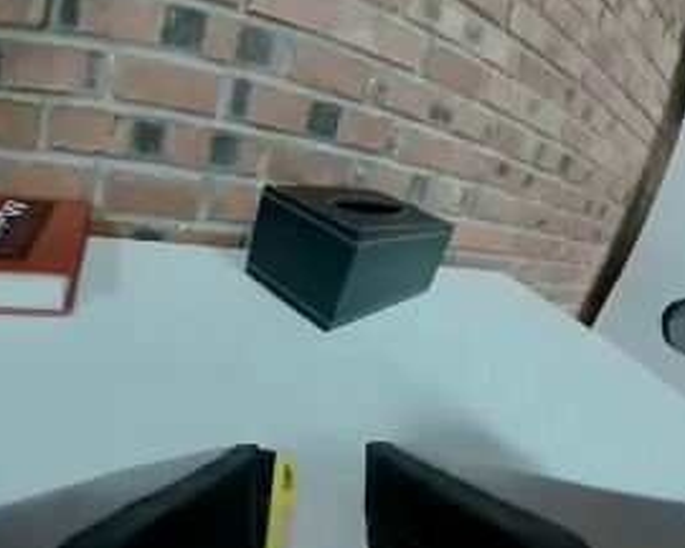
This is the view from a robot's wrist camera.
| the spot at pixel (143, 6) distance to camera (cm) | 28.4 |
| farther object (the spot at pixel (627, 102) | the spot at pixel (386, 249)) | spot at pixel (627, 102) |
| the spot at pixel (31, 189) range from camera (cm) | 30.8 |
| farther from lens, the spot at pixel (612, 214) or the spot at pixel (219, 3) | spot at pixel (612, 214) |
